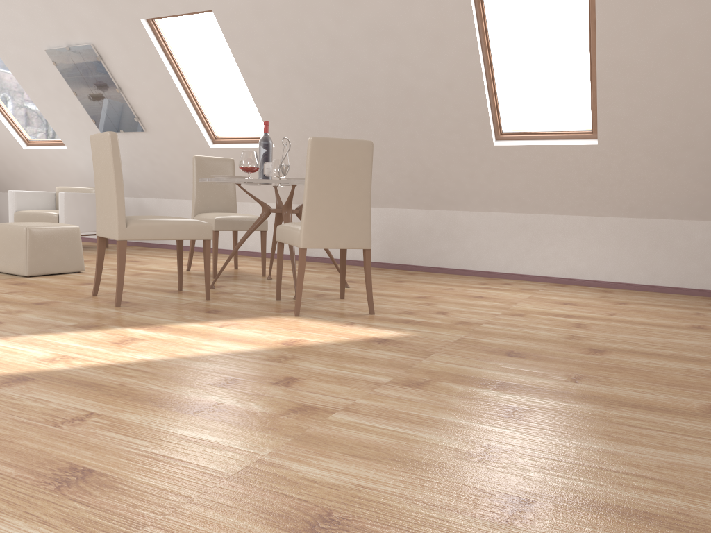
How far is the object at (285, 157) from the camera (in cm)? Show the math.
Edges: (287, 137), (282, 178)
Real size ≈ 29.6 cm
Size in the image = √((287 − 282)² + (178 − 137)²) = 41 px
Focal length ≈ 620 px
Depth = focal length × real size / size in the image = 620 × 29.6 / 41 = 447.6 cm
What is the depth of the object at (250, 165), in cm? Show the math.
Edges: (248, 149), (248, 178)
Real size ≈ 18.6 cm
Size in the image = 178 − 149 = 29 px
Depth = focal length × real size / size in the image = 620 × 18.6 / 29 = 397.7 cm
